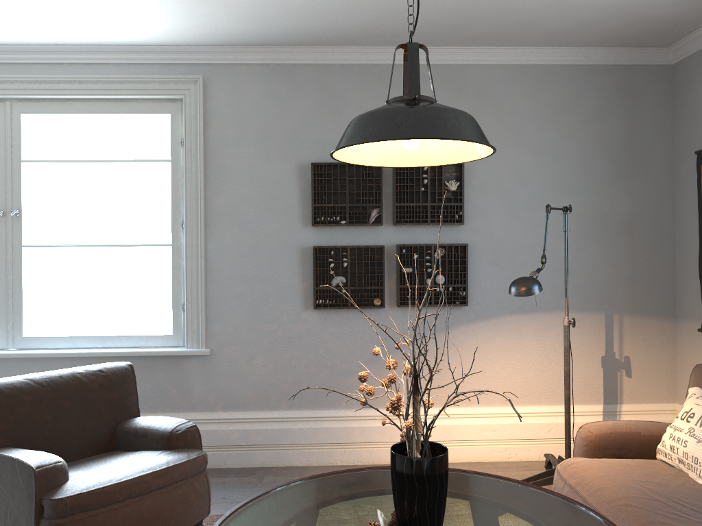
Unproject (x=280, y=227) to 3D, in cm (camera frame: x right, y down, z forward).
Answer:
(-46, -21, 401)

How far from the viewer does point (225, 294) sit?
3999 mm

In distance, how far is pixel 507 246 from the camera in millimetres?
4073

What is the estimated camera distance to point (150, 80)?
3955mm

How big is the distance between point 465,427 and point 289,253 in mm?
1636

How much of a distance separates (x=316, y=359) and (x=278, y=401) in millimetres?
373

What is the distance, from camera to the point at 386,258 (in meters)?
4.04

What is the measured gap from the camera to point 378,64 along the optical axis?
4.04 metres

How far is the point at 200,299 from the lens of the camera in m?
3.95

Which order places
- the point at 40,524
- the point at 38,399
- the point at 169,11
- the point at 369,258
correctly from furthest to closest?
the point at 369,258, the point at 169,11, the point at 38,399, the point at 40,524

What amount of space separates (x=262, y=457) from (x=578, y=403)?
2.14m

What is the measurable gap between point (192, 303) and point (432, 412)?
1741 mm

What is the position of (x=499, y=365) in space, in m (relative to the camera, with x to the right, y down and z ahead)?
(0.99, 0.71, 4.07)

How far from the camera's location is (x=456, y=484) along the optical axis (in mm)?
2306

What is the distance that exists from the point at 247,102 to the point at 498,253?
1.94 meters

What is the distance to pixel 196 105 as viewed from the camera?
3.98 metres

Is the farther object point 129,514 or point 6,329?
point 6,329

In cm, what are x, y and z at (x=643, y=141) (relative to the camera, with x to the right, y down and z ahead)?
(198, -80, 411)

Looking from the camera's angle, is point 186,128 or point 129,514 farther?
point 186,128

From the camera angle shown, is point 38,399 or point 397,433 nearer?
point 38,399

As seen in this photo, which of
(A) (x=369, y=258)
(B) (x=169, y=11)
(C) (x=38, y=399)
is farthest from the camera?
(A) (x=369, y=258)

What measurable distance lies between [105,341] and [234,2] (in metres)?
2.29

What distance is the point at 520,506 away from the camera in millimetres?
2096
